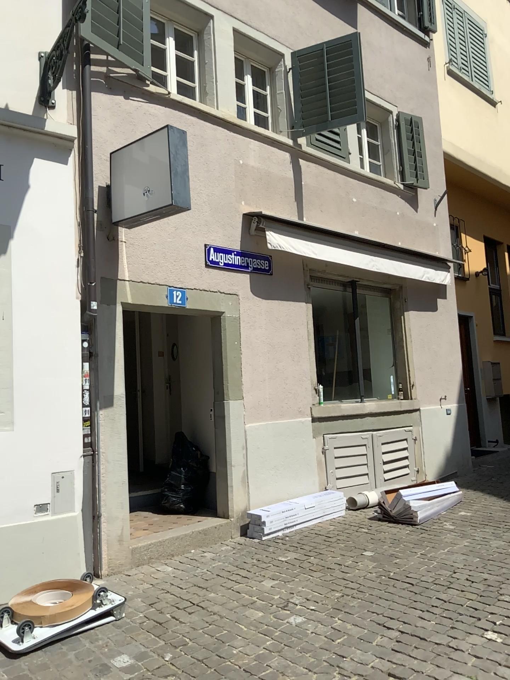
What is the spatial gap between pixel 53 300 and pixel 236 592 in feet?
8.03

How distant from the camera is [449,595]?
3.54 metres

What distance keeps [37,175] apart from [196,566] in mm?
3204

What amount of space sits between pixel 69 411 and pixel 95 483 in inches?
23.5

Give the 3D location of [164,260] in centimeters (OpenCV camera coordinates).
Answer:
(-80, -68, 498)

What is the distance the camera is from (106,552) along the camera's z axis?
428 centimetres

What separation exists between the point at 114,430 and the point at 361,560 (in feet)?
7.04

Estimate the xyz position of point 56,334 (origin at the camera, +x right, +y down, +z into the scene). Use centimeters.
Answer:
(-148, -2, 418)

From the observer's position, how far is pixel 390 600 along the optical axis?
11.7 feet

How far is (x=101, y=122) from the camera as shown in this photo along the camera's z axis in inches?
185

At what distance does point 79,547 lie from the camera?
4.12 meters

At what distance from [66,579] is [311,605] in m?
1.75

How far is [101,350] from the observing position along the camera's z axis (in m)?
4.42

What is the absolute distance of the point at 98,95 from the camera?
4746mm

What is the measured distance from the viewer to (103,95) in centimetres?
479

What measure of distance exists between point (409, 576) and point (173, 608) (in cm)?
162

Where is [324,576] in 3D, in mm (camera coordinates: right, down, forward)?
(486, 1702, 4043)

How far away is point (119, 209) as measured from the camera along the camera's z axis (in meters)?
4.23
